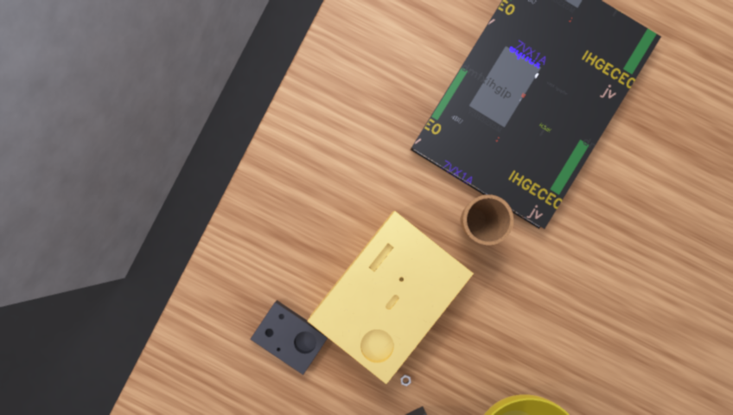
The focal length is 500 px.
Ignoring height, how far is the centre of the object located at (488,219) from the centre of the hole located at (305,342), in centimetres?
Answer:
21.2
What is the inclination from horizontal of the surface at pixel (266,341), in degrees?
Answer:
1
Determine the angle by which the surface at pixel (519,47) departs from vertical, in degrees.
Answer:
90
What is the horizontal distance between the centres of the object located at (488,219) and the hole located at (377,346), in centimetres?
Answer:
15.6
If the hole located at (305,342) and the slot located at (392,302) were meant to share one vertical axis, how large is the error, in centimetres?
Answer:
9.7
